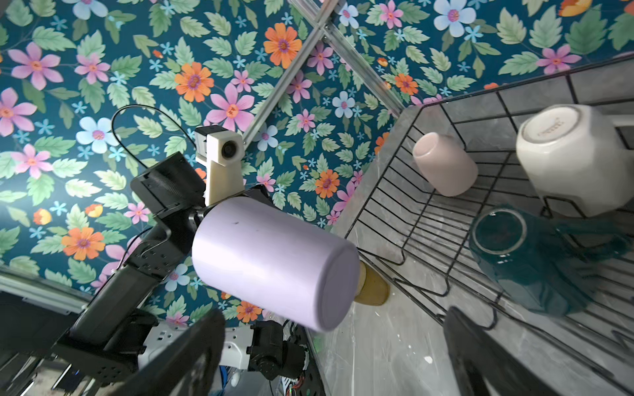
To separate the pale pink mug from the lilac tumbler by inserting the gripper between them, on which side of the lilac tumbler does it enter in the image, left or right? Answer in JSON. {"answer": "right"}
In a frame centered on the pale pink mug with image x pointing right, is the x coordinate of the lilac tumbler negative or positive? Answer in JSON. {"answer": "negative"}
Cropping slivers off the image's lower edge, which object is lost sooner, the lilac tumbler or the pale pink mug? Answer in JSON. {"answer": "the lilac tumbler"}
